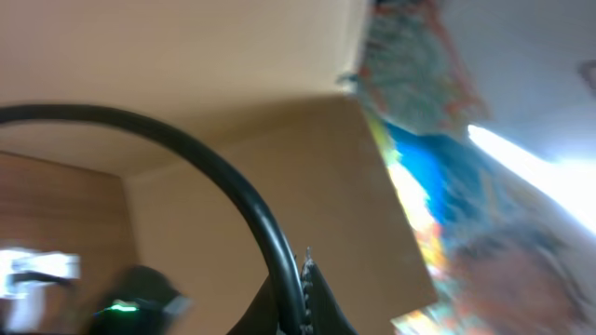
* **which farther the surface at 408,75 vs the surface at 526,28:** The surface at 408,75
* **larger camera distance the surface at 493,188 or the surface at 45,201:** The surface at 493,188
* **the surface at 485,229 camera depth:** 7.2ft
* **measured depth of the surface at 517,176:** 7.2ft
* **the surface at 170,156 range from camera:** 3.0ft
* **point-to-point distance the surface at 517,176–the surface at 408,75:** 3.7ft
